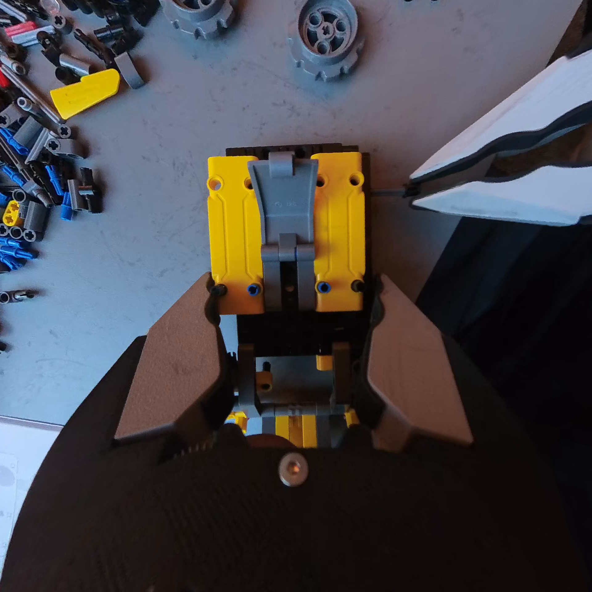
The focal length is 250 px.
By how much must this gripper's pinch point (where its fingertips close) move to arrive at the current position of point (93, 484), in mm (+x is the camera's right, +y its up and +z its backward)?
(-41, -54, 101)

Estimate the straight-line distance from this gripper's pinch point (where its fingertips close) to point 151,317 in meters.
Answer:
0.094

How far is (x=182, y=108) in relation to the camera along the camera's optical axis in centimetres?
14.1

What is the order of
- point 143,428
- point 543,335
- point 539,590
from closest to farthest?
point 539,590 → point 143,428 → point 543,335

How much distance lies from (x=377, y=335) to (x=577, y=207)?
0.097m

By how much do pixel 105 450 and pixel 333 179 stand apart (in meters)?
0.121

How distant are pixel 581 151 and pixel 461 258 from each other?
0.101 m

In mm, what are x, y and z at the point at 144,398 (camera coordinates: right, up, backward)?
(-41, -28, -67)

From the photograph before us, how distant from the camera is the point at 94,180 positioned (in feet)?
0.476

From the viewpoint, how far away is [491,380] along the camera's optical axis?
0.675ft

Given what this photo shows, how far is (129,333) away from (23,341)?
0.218 ft

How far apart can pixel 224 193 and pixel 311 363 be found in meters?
0.106

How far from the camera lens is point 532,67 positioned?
0.138 meters

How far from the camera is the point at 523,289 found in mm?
211

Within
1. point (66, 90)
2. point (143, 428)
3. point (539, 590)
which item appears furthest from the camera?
point (66, 90)

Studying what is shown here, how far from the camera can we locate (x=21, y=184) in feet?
0.458

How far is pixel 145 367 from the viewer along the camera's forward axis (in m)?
0.075

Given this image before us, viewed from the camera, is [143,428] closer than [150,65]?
Yes

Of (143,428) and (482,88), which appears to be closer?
(143,428)

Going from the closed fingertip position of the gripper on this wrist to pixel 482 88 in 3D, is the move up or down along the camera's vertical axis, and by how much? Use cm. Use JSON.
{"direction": "up", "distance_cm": 10.1}

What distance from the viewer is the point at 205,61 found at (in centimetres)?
13.9

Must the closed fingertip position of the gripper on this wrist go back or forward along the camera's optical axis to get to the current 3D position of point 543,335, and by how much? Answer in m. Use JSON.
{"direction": "forward", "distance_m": 0.037}

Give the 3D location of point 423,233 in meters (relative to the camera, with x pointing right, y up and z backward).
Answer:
(0.076, 0.037, -0.148)

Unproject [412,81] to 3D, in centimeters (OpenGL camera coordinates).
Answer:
(6.5, 12.0, -13.9)

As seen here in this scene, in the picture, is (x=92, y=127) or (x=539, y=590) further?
(x=92, y=127)

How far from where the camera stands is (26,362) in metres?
0.156

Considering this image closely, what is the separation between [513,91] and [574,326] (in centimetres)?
16.2
